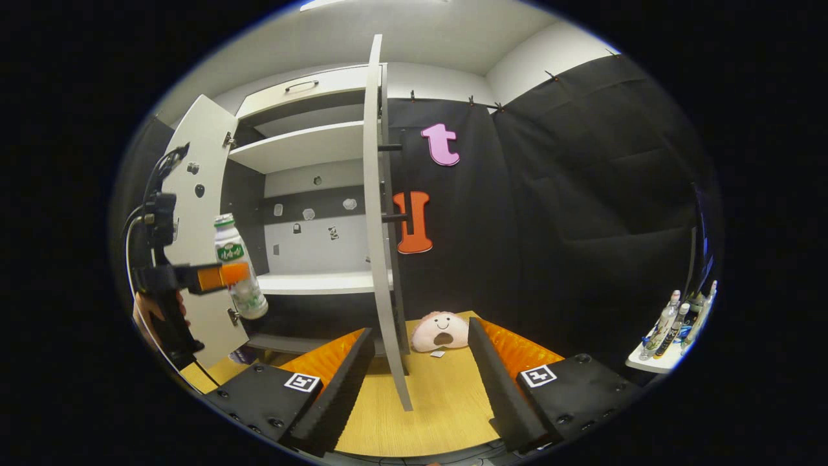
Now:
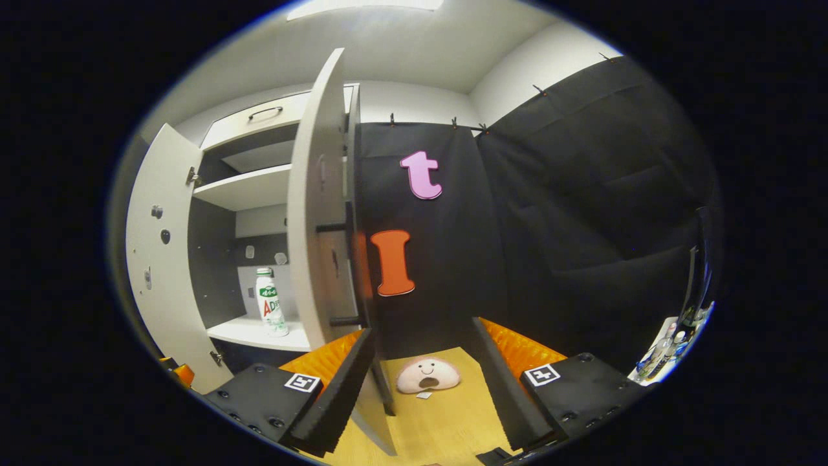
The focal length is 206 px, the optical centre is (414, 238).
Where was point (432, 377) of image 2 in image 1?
[447, 333]
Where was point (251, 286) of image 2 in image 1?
[276, 243]
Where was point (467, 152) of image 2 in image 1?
[483, 126]
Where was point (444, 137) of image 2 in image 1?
[461, 112]
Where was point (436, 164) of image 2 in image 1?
[454, 135]
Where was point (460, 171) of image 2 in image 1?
[476, 142]
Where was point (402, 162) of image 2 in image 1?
[423, 132]
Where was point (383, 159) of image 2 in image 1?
[405, 129]
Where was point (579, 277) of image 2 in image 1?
[586, 245]
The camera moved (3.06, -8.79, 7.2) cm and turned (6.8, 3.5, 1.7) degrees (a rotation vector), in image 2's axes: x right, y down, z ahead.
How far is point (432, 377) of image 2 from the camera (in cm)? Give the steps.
In image 1: (447, 333)
Lens distortion: too large to triangulate
Estimated depth ~ 59.5 cm
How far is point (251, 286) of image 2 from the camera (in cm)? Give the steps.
In image 1: (276, 243)
Lens distortion: too large to triangulate
Estimated depth ~ 59.0 cm
